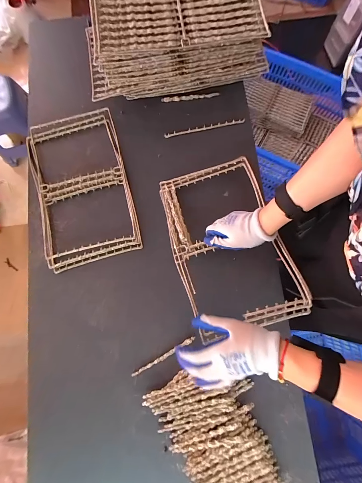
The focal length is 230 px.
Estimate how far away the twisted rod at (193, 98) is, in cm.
63.1
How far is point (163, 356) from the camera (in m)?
0.52
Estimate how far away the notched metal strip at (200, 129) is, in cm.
61.3
